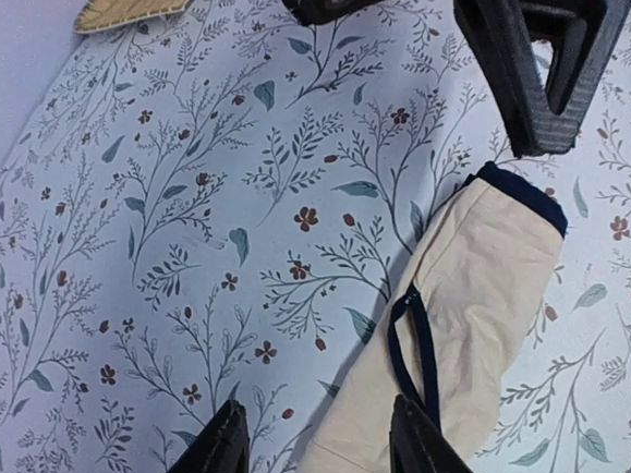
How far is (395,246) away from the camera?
9.22 inches

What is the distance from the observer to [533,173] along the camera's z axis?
0.23m

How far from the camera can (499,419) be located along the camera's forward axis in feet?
0.61

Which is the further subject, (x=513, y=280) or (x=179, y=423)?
(x=179, y=423)

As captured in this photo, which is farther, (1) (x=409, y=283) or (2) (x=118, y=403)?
(2) (x=118, y=403)

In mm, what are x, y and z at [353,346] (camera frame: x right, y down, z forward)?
(23, 67, 220)

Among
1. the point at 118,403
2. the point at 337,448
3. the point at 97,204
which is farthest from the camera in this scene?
the point at 97,204

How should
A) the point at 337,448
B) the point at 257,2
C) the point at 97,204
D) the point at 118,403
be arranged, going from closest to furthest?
the point at 337,448 < the point at 118,403 < the point at 97,204 < the point at 257,2

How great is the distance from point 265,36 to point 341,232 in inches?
8.47

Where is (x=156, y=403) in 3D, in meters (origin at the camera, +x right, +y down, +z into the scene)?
(-0.114, 0.120, 0.232)

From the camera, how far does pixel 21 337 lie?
0.28 meters

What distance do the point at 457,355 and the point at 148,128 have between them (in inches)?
12.36

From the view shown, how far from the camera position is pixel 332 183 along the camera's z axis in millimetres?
257

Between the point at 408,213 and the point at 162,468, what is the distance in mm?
250

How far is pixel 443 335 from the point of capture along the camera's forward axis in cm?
19.4

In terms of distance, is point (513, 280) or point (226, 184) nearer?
point (513, 280)

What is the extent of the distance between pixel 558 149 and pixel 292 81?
0.761 feet

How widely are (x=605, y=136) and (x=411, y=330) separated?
8.60 inches

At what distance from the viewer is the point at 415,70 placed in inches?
10.79

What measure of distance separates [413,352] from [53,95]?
50.6cm

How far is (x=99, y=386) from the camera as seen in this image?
0.803 feet

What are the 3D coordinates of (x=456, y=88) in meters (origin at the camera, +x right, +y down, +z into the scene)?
(0.110, -0.115, 0.261)

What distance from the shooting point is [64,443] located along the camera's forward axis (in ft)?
0.77
